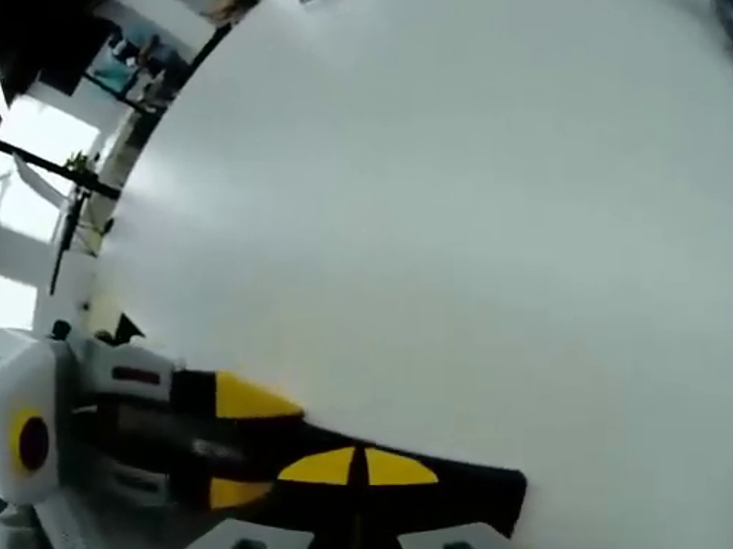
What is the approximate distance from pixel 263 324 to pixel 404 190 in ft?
0.410

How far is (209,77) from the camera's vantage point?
0.504 meters

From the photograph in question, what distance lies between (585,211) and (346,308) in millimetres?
141

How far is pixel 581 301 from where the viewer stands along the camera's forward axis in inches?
4.52

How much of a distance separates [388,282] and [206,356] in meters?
0.162

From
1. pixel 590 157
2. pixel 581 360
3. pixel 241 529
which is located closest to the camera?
pixel 241 529

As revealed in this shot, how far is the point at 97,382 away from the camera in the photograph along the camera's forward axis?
9.0 cm

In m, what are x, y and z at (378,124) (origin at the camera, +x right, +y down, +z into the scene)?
(0.009, -0.110, 0.205)

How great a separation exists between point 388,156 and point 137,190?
577 mm

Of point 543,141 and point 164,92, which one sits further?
point 164,92

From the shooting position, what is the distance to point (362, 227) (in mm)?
182

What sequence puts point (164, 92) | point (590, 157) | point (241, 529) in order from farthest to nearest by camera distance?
point (164, 92)
point (590, 157)
point (241, 529)

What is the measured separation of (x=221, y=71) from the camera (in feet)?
1.548

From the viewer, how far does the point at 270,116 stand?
28.4cm

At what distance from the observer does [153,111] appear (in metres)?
1.562

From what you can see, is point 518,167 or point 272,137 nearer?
point 518,167

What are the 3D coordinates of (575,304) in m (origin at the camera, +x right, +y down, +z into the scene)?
(0.095, 0.011, 0.116)

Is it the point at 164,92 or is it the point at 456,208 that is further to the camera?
the point at 164,92

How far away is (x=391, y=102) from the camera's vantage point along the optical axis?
0.678 ft

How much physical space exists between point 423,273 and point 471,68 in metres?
0.165

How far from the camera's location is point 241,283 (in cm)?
21.9

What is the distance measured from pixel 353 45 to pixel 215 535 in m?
0.378

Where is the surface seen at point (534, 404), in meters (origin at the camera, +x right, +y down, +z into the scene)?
(0.075, 0.055, 0.111)
